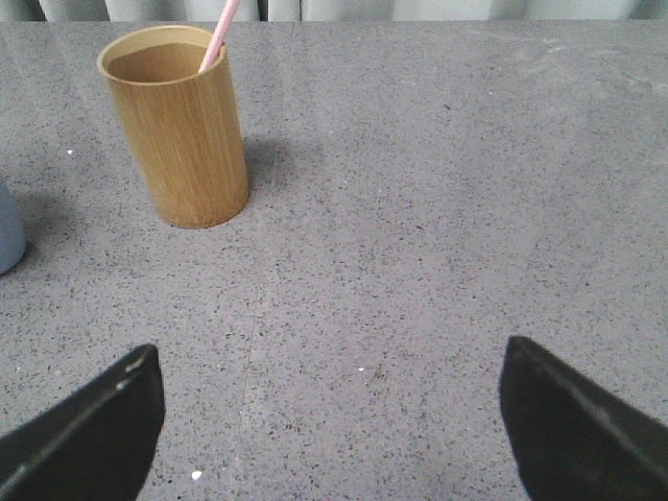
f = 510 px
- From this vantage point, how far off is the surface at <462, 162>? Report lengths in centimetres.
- 46.1 centimetres or so.
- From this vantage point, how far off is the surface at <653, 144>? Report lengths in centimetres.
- 47.5 centimetres or so.
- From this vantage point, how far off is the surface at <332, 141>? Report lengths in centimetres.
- 48.5 centimetres or so.
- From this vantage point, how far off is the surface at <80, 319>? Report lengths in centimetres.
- 35.0 centimetres or so.
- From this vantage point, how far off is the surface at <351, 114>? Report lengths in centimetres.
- 51.5 centimetres or so.
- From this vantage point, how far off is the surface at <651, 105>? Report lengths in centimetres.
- 51.8 centimetres or so.
